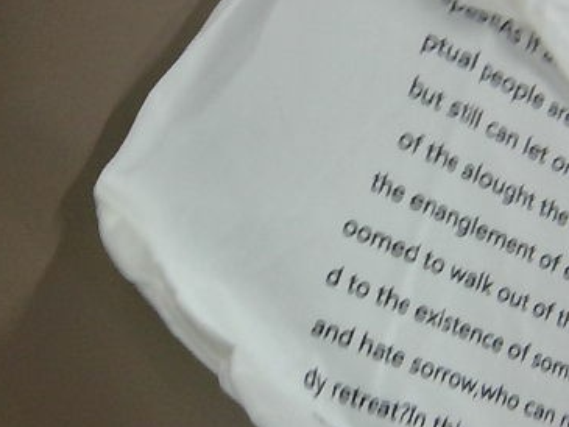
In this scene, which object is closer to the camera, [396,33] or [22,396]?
[22,396]

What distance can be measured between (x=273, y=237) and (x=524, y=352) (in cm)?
12.0

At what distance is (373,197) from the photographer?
0.293m

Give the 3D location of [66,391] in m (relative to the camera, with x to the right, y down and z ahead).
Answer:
(-0.081, 0.067, 0.270)

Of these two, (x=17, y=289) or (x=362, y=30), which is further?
(x=362, y=30)

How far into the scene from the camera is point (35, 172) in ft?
0.864

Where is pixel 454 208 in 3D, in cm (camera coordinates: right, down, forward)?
(7.0, -0.2, 30.3)

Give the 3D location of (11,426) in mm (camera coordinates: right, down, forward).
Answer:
(-100, 78, 265)

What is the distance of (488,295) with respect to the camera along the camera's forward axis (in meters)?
0.307

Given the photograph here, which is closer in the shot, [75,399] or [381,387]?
[75,399]

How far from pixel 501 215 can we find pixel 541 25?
0.275 ft

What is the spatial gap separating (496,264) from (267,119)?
0.115 metres

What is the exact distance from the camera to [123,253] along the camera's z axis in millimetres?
265

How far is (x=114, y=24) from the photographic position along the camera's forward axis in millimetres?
270

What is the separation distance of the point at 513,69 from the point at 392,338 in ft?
0.409

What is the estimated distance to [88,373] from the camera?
0.892 ft

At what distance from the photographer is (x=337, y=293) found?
0.288 meters

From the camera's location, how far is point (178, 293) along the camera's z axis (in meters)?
0.267

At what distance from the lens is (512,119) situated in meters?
0.310

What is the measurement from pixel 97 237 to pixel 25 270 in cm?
2.8

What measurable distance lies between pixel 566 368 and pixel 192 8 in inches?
8.57
